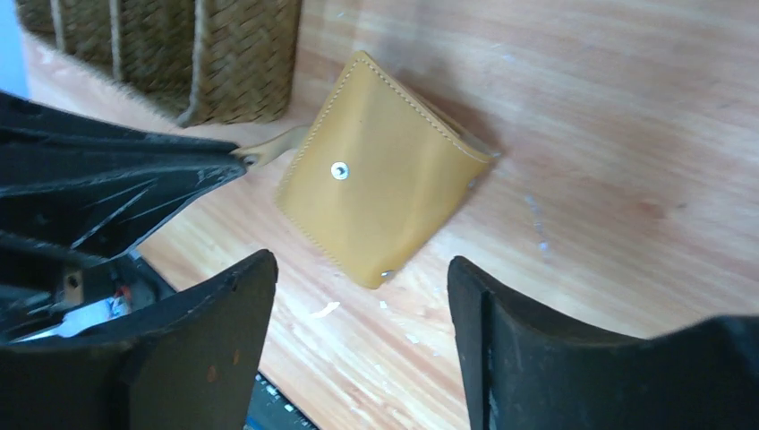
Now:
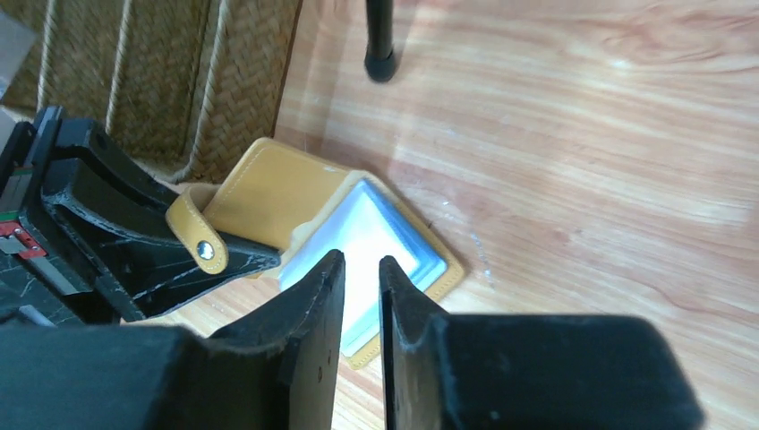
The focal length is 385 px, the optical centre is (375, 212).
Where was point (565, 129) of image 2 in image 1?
[687, 52]
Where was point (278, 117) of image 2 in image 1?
[299, 39]
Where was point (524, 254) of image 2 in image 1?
[595, 229]
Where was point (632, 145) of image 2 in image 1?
out of view
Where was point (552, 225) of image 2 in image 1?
[642, 194]
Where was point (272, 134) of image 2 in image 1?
[293, 62]
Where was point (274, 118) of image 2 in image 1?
[293, 41]
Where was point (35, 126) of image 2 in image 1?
moved
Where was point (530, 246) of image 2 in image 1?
[605, 219]
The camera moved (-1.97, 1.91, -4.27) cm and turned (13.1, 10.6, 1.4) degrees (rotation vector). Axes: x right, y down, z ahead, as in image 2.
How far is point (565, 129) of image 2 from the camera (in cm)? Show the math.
Match in image 1: (687, 52)
Lens distortion: small
With the camera's turn undone = (687, 52) rotated by (-13.1, -10.6, -1.4) degrees = (567, 154)
Disparity in y = 154 - 129 = 25 px
Pixels from centre = 154 - 212 = -58 px
Depth = (focal length × move down - pixels from centre × move ahead) / disparity = (385 × 1.91 - (-58) × (-4.27)) / 25 = (735.35 - 247.66) / 25 = 487.69 / 25 = 19.5 cm
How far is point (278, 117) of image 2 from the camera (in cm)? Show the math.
Match in image 1: (299, 39)
Lens distortion: small
With the camera's turn undone = (299, 39) rotated by (-13.1, -10.6, -1.4) degrees = (226, 133)
Disparity in x = 226 - 278 = -52 px
Pixels from centre = 226 - 375 = -149 px
Depth = (focal length × move right - pixels from centre × move ahead) / disparity = (385 × (-1.97) - (-149) × (-4.27)) / (-52) = (-758.45 - 636.23) / (-52) = -1394.68 / (-52) = 26.8 cm
